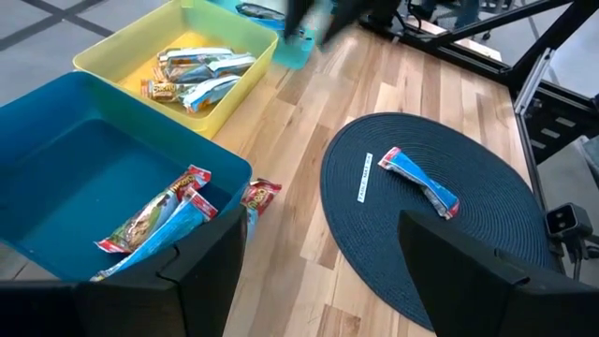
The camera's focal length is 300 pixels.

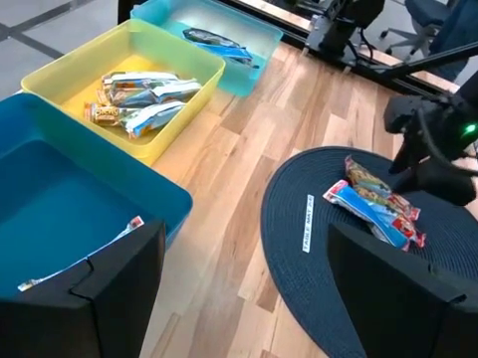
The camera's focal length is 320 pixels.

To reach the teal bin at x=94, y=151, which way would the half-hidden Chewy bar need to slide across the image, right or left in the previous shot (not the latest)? left
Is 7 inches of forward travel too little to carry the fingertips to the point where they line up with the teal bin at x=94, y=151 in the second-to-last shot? yes
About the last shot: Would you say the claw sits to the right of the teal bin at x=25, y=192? yes
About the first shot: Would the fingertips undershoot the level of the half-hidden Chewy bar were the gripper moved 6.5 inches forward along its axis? yes
